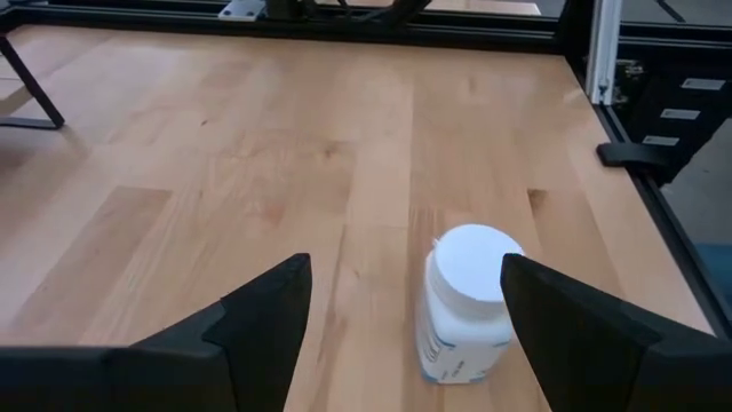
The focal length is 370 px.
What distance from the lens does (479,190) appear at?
297 millimetres

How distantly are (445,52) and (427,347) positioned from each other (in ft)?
1.284

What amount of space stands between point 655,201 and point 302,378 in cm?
29.5

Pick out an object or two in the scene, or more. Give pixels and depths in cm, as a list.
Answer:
- white bottle (468, 302): 14.4 cm

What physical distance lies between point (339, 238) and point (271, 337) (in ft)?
0.609

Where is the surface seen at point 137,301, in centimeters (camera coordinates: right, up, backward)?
(-14.3, -5.7, -22.8)

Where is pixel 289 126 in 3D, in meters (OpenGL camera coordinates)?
(-0.075, 0.079, -0.352)

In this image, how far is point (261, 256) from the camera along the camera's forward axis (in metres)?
0.251

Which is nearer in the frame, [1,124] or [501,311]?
[501,311]

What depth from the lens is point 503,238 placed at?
161 mm

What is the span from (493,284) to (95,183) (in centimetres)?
31.4

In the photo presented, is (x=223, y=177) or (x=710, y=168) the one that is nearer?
(x=223, y=177)

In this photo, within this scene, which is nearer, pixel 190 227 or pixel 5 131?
pixel 190 227

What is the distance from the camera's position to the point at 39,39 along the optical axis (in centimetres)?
46.9

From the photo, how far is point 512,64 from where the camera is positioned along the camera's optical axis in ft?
1.446

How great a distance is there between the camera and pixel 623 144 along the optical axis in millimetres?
326

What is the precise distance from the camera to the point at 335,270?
9.64 inches

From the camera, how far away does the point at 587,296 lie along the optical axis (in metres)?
0.076
